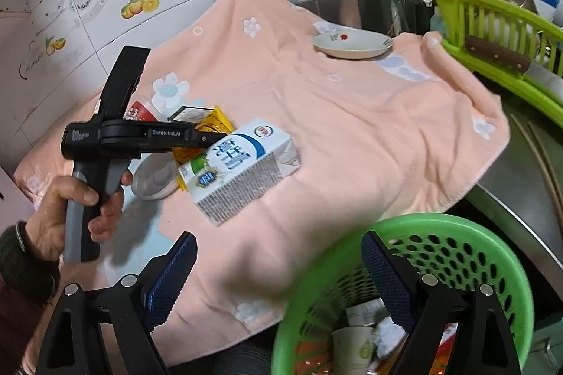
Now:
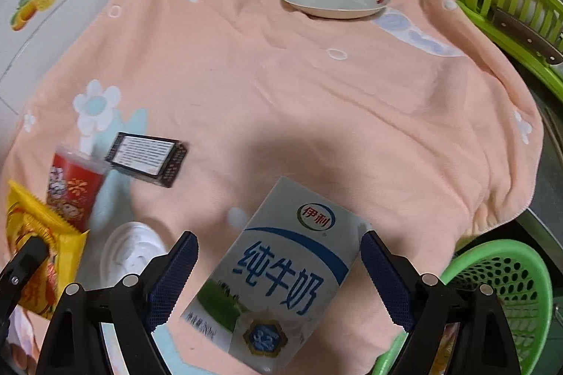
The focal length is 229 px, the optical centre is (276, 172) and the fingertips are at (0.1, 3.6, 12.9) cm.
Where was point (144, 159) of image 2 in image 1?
[195, 118]
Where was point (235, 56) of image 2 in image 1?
[270, 75]
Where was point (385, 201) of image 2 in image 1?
[322, 148]
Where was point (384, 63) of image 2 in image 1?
[364, 84]
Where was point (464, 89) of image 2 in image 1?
[421, 97]
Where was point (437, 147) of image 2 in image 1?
[375, 122]
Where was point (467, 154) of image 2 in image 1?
[402, 129]
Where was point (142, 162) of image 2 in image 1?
[193, 119]
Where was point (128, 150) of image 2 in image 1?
[185, 114]
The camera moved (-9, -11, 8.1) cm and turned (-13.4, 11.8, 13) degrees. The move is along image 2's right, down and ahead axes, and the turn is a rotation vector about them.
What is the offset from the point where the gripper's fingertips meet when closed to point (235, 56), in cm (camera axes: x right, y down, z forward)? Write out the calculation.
In image 1: (270, 75)
Lens distortion: significant, but it mostly cancels in the depth
Corrected for the turn = (270, 75) rotated by (13.4, -11.8, -13) degrees = (185, 9)
Disparity in x = 185 - 235 = -50 px
Pixels from centre = 185 - 276 = -91 px
Depth = (focal length × move right - pixels from centre × move ahead) / disparity = (229 × (-9) - (-91) × 8.1) / (-50) = (-2061 - (-737.1)) / (-50) = -1323.9 / (-50) = 26.5 cm
Right of the camera ≈ -5.3 cm
Down from the camera ≈ -15.0 cm
From the fingertips = (right, down, depth) - fingertips = (-5.3, -15.0, 26.5) - (0.1, 3.6, 12.9) = (-5.4, -18.6, 13.6) cm
Between the fingers? no
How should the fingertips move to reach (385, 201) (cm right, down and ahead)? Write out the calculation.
In image 1: (322, 148)
Lens distortion: small
Corrected for the turn = (322, 148) rotated by (13.4, -11.8, -13) degrees = (263, 88)
Disparity in x = 263 - 385 = -122 px
Pixels from centre = 263 - 276 = -13 px
Depth = (focal length × move right - pixels from centre × move ahead) / disparity = (229 × (-9) - (-13) × 8.1) / (-122) = (-2061 - (-105.3)) / (-122) = -1955.7 / (-122) = 16.0 cm
Right of the camera ≈ 8.2 cm
Down from the camera ≈ 2.2 cm
From the fingertips = (right, down, depth) - fingertips = (8.2, 2.2, 16.0) - (0.1, 3.6, 12.9) = (8.1, -1.4, 3.1) cm
Between the fingers? no
